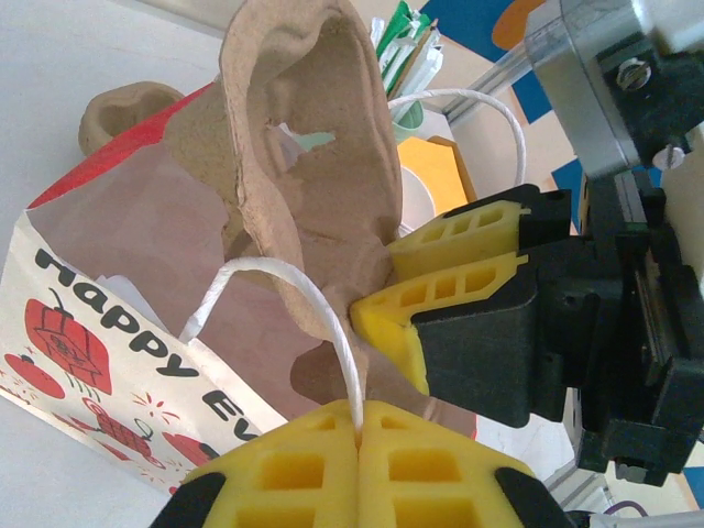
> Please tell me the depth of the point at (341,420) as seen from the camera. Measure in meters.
0.082 meters
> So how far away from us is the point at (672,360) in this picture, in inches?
3.6 inches
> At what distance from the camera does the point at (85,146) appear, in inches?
14.1 inches
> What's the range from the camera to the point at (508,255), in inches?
5.3 inches
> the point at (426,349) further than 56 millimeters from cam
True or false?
True
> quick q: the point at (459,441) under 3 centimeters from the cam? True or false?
False
